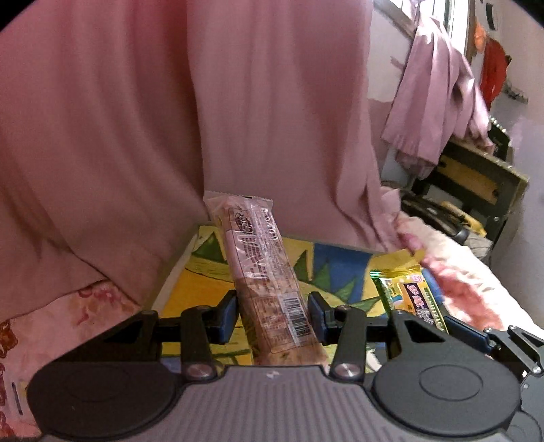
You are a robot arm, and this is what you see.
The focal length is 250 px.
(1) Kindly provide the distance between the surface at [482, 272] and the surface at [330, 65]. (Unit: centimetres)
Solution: My estimate is 43 cm.
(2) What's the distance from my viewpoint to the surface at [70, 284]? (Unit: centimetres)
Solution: 21 cm, roughly.
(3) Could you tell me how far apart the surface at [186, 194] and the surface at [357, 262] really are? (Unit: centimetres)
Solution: ~28 cm
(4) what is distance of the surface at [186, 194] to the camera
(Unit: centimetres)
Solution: Roughly 35 cm from the viewpoint.
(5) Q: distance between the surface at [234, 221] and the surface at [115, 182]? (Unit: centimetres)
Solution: Just about 20 cm.
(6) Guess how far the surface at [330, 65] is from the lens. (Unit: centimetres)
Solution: 31 cm from the camera.
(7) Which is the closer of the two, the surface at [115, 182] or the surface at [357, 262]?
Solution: Should be the surface at [115, 182].
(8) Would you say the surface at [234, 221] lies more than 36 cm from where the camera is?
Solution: No
